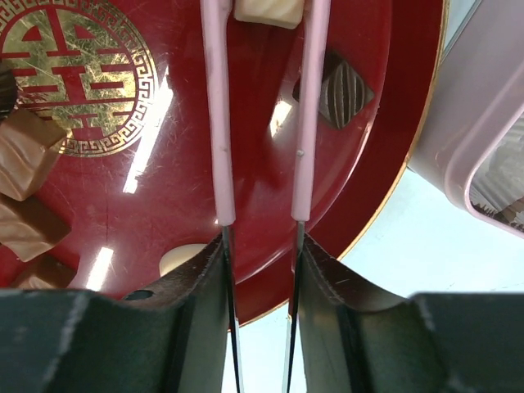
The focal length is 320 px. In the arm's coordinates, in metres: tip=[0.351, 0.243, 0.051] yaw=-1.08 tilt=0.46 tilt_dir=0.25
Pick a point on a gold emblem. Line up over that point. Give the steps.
Gold emblem: pixel (77, 56)
Where the gripper would land: (257, 204)
Error right in the image ≈ -0.074 m
Error up in the image ≈ 0.077 m
Image right, in the arm's axes = (cos(yaw), sin(yaw)) = (cos(-1.08), sin(-1.08)) = (0.471, -0.882)
Image up, in the arm's axes = (-sin(yaw), cos(yaw)) = (0.882, 0.471)
Move = error right × image right + error up × image up = -0.074 × (0.471, -0.882) + 0.077 × (0.882, 0.471) = (0.033, 0.102) m
Goal = tip + move = (0.351, 0.243) + (0.033, 0.102) = (0.384, 0.345) m
Length of the move = √(0.033² + 0.102²) = 0.107 m
Lined up before moving (within 0.02 m)? 0.107 ≥ 0.02, so no
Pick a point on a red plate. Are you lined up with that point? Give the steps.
Red plate: pixel (115, 70)
Where the gripper would land: (257, 204)
Error right in the image ≈ -0.060 m
Error up in the image ≈ 0.072 m
Image right, in the arm's axes = (cos(yaw), sin(yaw)) = (cos(-1.08), sin(-1.08)) = (0.471, -0.882)
Image up, in the arm's axes = (-sin(yaw), cos(yaw)) = (0.882, 0.471)
Move = error right × image right + error up × image up = -0.060 × (0.471, -0.882) + 0.072 × (0.882, 0.471) = (0.035, 0.087) m
Goal = tip + move = (0.351, 0.243) + (0.035, 0.087) = (0.386, 0.330) m
Length of the move = √(0.035² + 0.087²) = 0.094 m
Lined up (within 0.02 m)? 0.094 ≥ 0.02, so no
